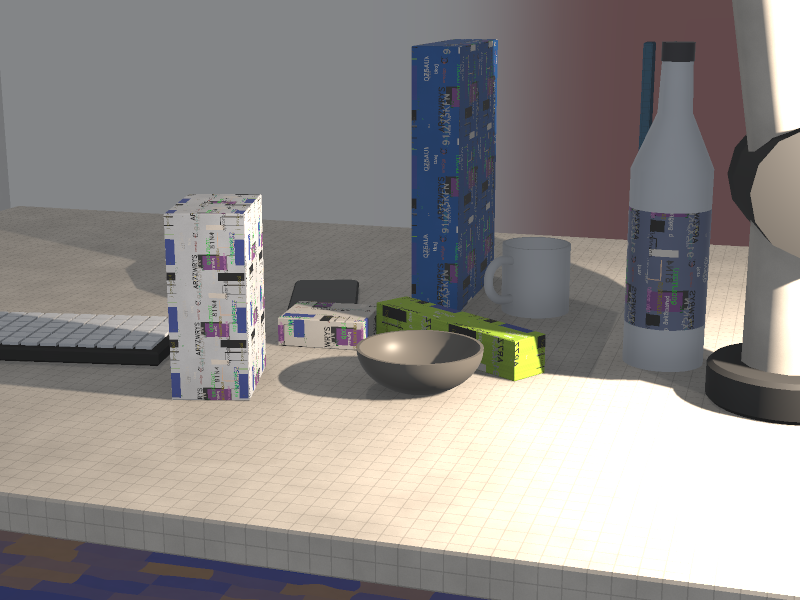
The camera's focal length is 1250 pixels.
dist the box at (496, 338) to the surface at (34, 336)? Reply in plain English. Around 17.9 inches.
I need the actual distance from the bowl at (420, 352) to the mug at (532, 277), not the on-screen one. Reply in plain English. Best guess: 9.1 inches.
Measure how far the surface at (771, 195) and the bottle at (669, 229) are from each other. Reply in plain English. That's roughly 6.1 inches.
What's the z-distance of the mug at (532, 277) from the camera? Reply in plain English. About 53.2 inches from the camera.
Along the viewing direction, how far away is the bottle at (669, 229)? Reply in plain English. Its depth is about 44.9 inches.
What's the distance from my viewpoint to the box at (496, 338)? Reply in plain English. Close to 45.3 inches.
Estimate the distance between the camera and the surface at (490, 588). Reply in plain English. That's 31.3 inches.
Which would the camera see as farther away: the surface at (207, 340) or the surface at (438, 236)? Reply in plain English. Farther: the surface at (438, 236)
